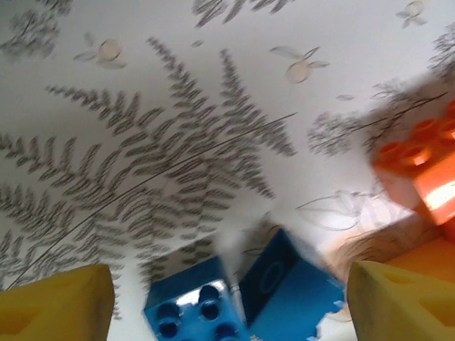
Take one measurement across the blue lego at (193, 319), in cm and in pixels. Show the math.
Actual size ≈ 2.9 cm
Edge pixels: (156, 336), (233, 303)
Size in the image = √((233 - 156)² + (336 - 303)²) = 84 px
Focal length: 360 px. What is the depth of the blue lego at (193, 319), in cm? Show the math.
Distance = focal length × actual size / size in the image = 360 × 2.9 / 84 = 12.4 cm
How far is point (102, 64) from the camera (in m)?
0.136
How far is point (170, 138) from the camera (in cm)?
14.0
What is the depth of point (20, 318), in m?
0.072
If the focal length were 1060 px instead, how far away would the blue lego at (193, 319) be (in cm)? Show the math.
Distance = focal length × actual size / size in the image = 1060 × 2.9 / 84 = 36.6 cm
